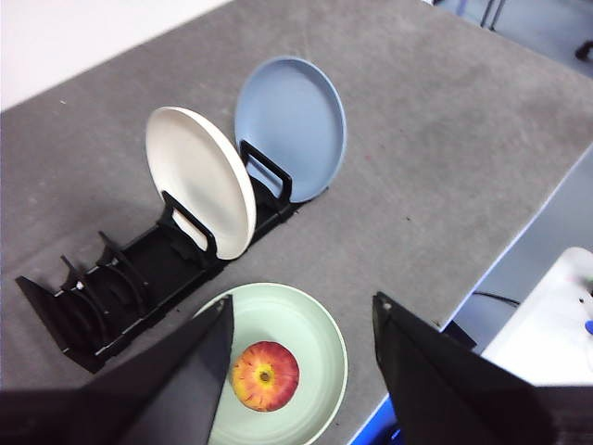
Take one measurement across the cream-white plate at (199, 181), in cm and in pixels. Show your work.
Real size ≈ 19.5 cm
Opposite edges: (160, 108), (243, 251)
Size in pixels = √((243 - 160)² + (251 - 108)²) = 165 px
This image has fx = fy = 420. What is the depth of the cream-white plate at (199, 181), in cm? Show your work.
Distance = focal length × real size / size in pixels = 420 × 19.5 / 165 = 49.6 cm
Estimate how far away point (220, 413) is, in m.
0.47
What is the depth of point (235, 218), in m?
0.53
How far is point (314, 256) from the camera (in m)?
0.59
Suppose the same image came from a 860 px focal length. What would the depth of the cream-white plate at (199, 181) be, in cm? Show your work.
Distance = focal length × real size / size in pixels = 860 × 19.5 / 165 = 101.6 cm
